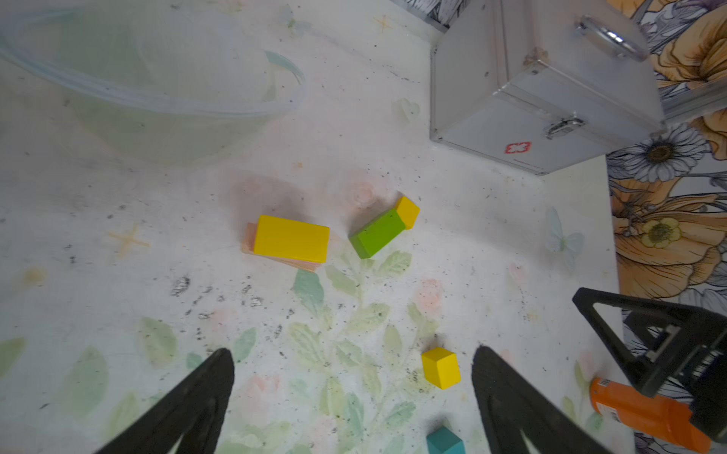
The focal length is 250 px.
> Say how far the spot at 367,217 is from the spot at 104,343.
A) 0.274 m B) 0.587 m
A
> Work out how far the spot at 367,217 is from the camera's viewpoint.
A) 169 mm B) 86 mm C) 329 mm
C
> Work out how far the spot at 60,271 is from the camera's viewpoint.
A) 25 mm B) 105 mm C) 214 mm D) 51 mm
C
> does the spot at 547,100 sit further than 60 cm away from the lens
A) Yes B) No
B
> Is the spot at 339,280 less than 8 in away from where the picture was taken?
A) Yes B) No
B
